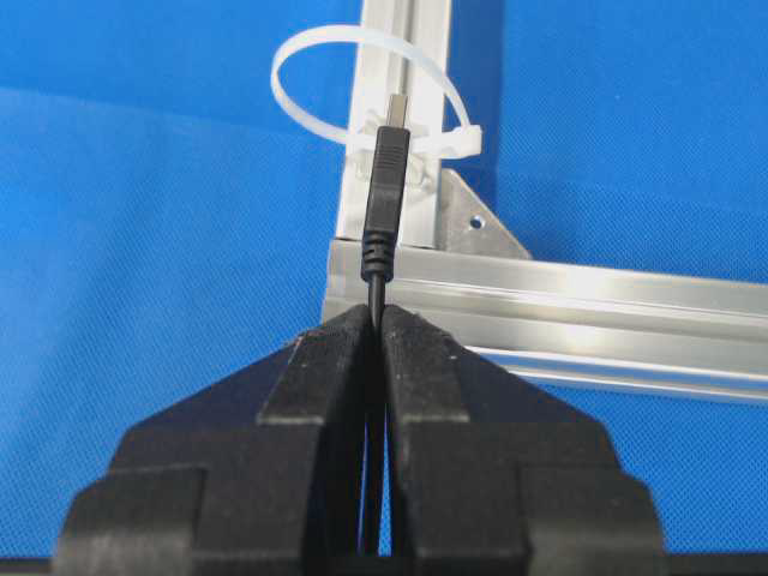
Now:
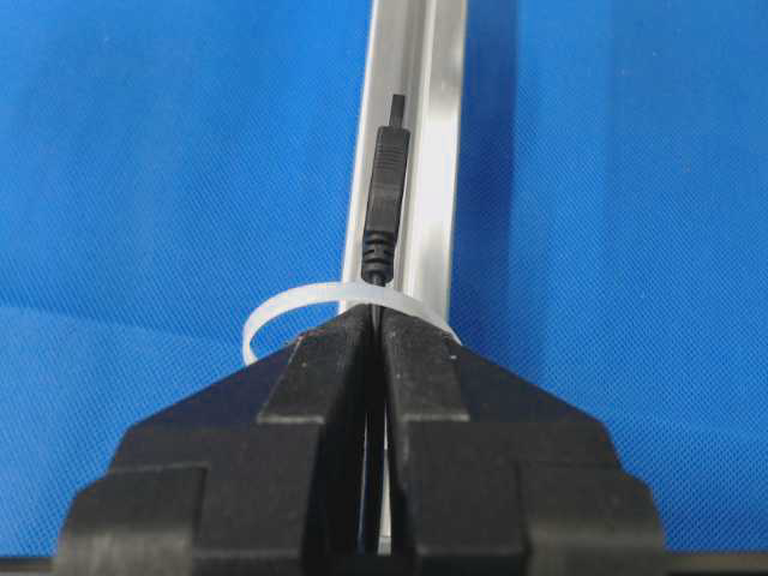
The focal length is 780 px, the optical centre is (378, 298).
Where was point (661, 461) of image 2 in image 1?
[622, 224]
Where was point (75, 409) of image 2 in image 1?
[127, 176]
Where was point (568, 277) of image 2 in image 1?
[544, 83]
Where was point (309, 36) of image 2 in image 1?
out of view
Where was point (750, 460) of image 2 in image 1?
[699, 224]
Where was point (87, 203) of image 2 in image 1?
[132, 21]
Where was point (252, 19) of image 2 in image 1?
out of view
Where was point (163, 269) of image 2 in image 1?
[198, 72]
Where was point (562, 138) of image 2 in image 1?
out of view
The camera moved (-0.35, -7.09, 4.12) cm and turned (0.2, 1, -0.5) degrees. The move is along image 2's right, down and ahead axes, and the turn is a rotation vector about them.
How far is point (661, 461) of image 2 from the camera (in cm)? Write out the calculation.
In image 1: (622, 224)
Lens distortion: small
With the camera's turn undone = (622, 224) rotated by (-0.2, -1, 0.5) degrees = (608, 229)
Parallax in y = 229 − 461 = -232 px
Pixels from centre = 229 − 298 = -69 px
Depth = (focal length × move down − pixels from centre × move ahead) / parallax = (780 × (-7.09) − (-69) × 4.12) / (-232) = (-5530.2 − (-284.28)) / (-232) = -5245.92 / (-232) = 22.6 cm
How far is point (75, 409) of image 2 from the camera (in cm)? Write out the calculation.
In image 1: (127, 176)
Lens distortion: small
With the camera's turn undone = (127, 176) rotated by (-0.2, -1, 0.5) degrees = (113, 176)
Parallax in y = 176 − 409 = -233 px
Pixels from centre = 176 − 298 = -122 px
Depth = (focal length × move down − pixels from centre × move ahead) / parallax = (780 × (-7.09) − (-122) × 4.12) / (-233) = (-5530.2 − (-502.64)) / (-233) = -5027.56 / (-233) = 21.6 cm
